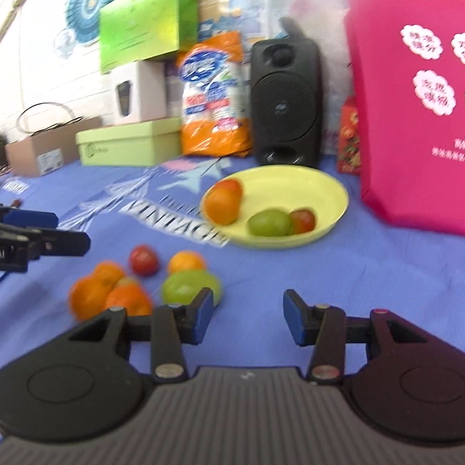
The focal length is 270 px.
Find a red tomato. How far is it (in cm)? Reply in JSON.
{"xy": [303, 220], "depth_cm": 30.1}
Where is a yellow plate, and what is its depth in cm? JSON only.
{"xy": [330, 190], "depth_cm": 38.5}
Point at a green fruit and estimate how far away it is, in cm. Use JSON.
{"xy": [190, 286], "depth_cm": 20.8}
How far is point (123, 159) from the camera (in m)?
0.591
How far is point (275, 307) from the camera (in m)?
0.225
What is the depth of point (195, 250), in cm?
30.3
